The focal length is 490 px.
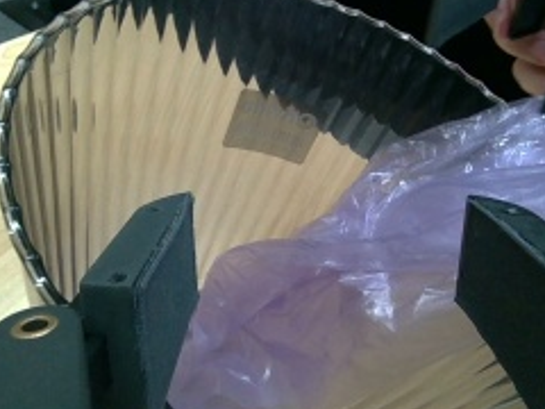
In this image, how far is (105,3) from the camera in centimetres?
17.1

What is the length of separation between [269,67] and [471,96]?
0.319ft

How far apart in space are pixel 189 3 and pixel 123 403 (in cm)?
17.4

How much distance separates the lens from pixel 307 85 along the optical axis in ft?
0.821

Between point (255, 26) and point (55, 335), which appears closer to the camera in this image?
point (55, 335)

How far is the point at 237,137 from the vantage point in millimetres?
262

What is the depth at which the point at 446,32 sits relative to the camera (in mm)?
174

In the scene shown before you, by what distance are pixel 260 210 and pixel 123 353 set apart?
0.701 ft

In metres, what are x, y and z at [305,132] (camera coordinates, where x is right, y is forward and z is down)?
(0.018, 0.264, -0.038)

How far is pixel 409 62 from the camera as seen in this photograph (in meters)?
0.235

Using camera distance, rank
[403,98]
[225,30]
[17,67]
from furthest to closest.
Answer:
[403,98], [225,30], [17,67]

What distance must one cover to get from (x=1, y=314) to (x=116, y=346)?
0.319 m

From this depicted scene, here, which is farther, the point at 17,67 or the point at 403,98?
the point at 403,98

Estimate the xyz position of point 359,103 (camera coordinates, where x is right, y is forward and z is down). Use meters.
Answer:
(0.045, 0.253, -0.052)

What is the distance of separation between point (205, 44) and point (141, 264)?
170 mm

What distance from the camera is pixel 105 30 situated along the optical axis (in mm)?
178

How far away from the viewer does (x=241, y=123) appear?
258mm

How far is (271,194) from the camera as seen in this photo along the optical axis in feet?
0.914

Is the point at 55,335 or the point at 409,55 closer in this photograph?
the point at 55,335

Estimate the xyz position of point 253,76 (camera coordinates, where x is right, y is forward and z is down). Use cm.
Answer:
(-0.9, 24.3, -6.3)

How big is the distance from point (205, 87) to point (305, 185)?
0.078 metres

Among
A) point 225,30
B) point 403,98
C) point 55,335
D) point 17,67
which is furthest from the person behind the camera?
point 403,98

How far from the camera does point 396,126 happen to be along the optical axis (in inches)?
9.85
